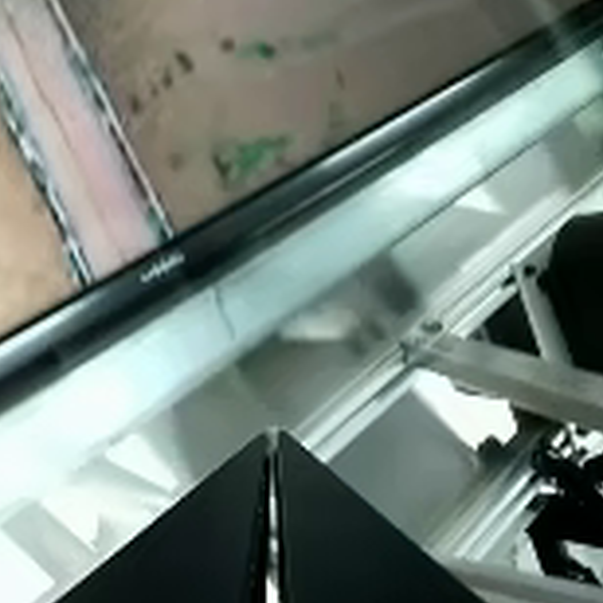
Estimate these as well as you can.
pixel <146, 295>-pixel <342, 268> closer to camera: pixel <146, 295>
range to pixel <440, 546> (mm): 580
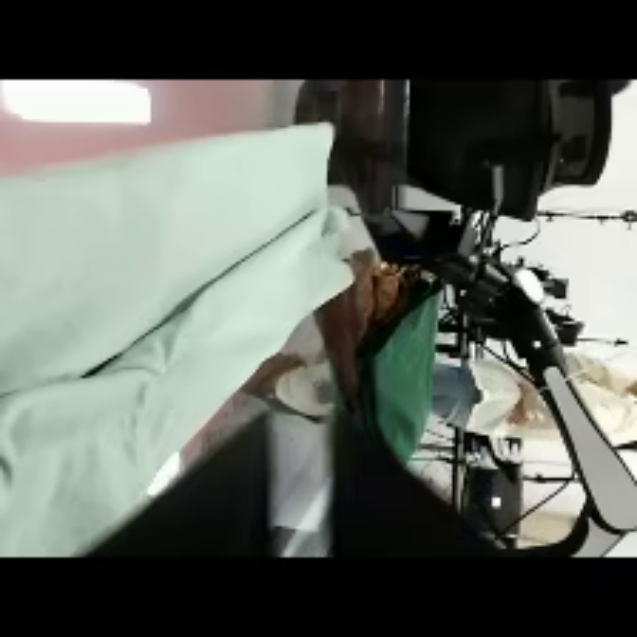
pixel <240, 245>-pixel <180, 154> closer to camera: pixel <180, 154>
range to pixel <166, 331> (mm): 450
